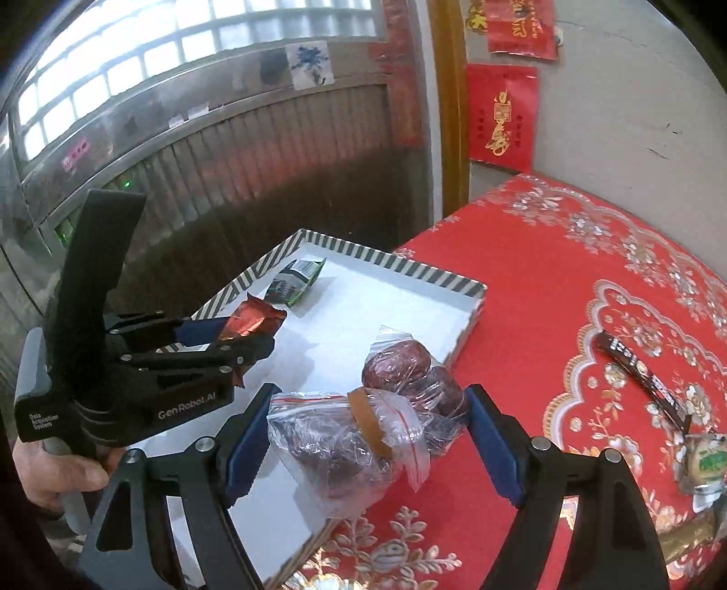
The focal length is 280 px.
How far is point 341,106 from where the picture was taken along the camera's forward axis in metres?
0.387

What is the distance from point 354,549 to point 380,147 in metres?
0.603

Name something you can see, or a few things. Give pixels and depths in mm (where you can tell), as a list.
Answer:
- long dark snack bar (645, 372)
- red embroidered tablecloth (568, 272): 269 mm
- tray (436, 277): 239 mm
- green-labelled sweet (709, 463)

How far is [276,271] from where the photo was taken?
309mm

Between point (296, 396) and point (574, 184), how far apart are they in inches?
26.21

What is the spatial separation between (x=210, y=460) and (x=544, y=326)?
0.268 m

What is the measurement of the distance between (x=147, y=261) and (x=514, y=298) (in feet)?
1.532

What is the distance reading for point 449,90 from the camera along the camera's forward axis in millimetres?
463

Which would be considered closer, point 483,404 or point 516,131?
point 483,404

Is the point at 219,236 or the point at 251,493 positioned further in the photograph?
the point at 219,236

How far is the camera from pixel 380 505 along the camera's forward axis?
150 mm

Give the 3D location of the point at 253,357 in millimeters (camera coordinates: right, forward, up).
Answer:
(-77, 173, -30)

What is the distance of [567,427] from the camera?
0.524 feet

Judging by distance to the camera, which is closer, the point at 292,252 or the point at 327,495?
the point at 327,495

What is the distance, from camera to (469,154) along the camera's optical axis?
0.595 metres

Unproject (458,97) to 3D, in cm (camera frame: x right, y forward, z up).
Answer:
(20.3, 48.1, 49.8)

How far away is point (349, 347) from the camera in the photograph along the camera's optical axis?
237 millimetres

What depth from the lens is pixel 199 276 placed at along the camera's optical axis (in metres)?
0.374
